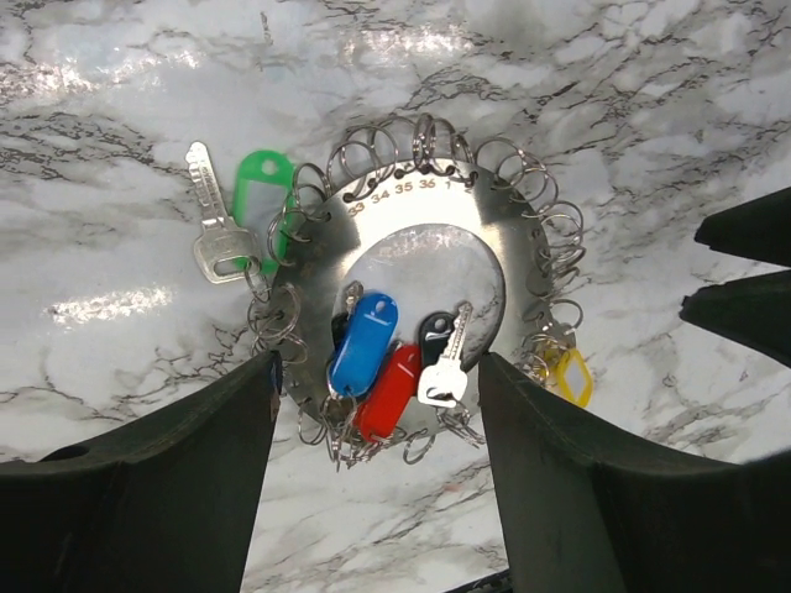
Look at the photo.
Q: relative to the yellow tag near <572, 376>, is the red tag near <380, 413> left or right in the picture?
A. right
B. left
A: B
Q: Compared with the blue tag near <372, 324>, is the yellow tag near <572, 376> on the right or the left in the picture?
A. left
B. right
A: B
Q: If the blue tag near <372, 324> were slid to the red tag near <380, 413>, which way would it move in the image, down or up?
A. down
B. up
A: A
